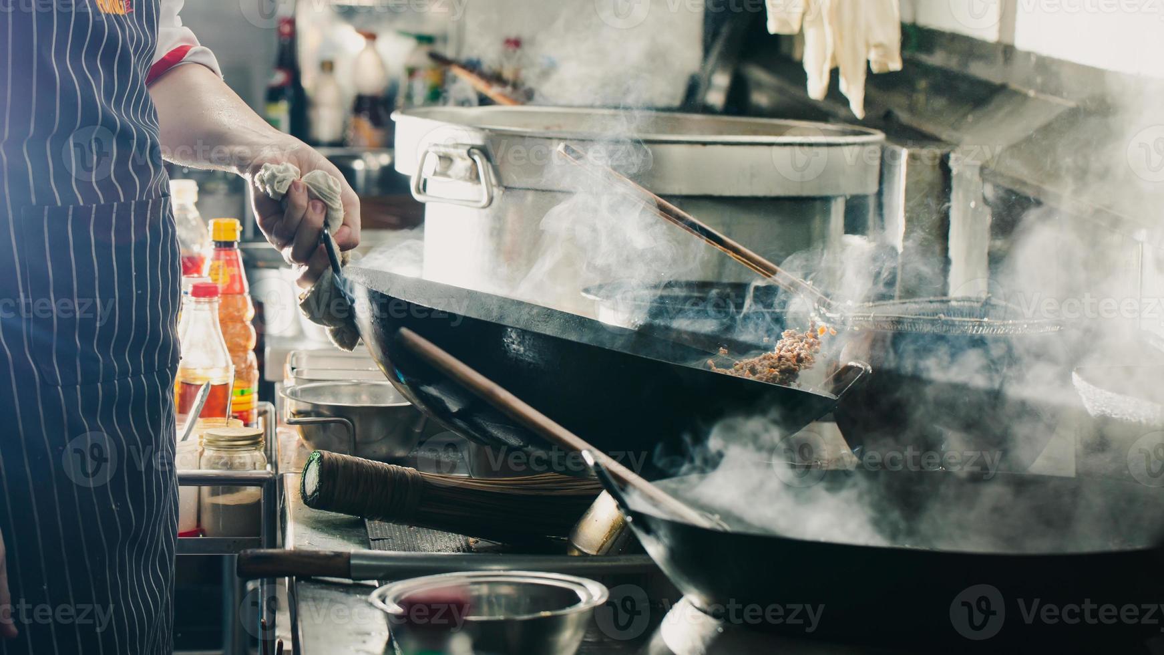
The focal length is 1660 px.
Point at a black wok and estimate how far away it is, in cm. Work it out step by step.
Pixel: (560, 373)
Opposite edges: (360, 327), (830, 410)
Size in pixels = sqrt((830 - 360)^2 + (410 - 327)^2) = 477 px
Actual size ≈ 35.6 cm
Depth = focal length * actual size / size in pixels = 1660 * 35.6 / 477 = 123.9 cm
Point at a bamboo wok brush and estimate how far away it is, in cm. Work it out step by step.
Pixel: (447, 499)
Opposite edges: (300, 485), (584, 510)
Size in pixels = sqrt((584 - 300)^2 + (510 - 485)^2) = 285 px
Actual size ≈ 23.4 cm
Depth = focal length * actual size / size in pixels = 1660 * 23.4 / 285 = 136.3 cm
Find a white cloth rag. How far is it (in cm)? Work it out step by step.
Pixel: (325, 288)
Opposite edges: (292, 164), (344, 349)
Size in pixels = sqrt((344 - 292)^2 + (349 - 164)^2) = 192 px
Actual size ≈ 15.0 cm
Depth = focal length * actual size / size in pixels = 1660 * 15.0 / 192 = 129.7 cm
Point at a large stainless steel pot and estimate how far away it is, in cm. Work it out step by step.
Pixel: (667, 156)
Opposite edges: (416, 195), (877, 177)
Size in pixels = sqrt((877 - 416)^2 + (195 - 177)^2) = 461 px
Actual size ≈ 46.6 cm
Depth = focal length * actual size / size in pixels = 1660 * 46.6 / 461 = 167.8 cm
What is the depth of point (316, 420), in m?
1.586
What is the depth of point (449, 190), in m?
1.724
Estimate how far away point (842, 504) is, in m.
1.186
